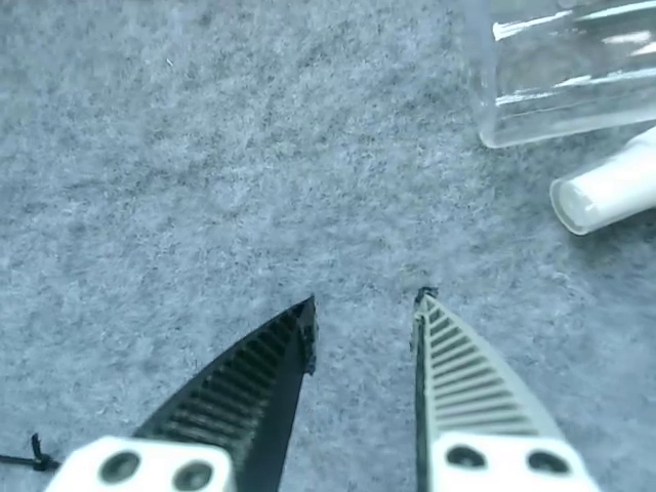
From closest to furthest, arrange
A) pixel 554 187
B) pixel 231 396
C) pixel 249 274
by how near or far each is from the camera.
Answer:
pixel 231 396
pixel 554 187
pixel 249 274

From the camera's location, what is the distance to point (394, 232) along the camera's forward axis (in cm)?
15.7

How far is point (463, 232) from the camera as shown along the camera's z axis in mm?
153

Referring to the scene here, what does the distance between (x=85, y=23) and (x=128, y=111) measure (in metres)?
0.042

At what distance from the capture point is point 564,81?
0.149 metres

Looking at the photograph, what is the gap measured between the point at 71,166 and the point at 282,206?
88 mm

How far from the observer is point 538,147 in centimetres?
15.0

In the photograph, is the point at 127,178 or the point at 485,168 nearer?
the point at 485,168

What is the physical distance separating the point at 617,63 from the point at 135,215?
17.3cm

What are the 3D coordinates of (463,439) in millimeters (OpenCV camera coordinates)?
(23, 32, 76)

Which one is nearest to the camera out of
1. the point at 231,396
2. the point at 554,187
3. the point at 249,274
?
the point at 231,396

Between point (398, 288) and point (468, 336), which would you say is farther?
point (398, 288)

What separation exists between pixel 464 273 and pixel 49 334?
15.7 centimetres

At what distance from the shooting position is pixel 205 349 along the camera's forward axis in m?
0.168

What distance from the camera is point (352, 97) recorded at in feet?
0.533

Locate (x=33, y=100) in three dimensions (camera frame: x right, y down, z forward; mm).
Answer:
(-118, -59, 188)

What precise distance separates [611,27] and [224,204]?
140 millimetres

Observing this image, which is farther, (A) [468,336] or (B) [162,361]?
(B) [162,361]

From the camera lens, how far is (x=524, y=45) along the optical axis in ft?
0.498

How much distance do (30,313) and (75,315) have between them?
0.066 feet

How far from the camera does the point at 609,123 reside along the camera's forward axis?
141 mm

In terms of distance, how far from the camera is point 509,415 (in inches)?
3.31

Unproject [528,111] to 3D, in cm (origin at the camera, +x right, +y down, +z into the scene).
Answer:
(6.5, -4.4, 15.1)
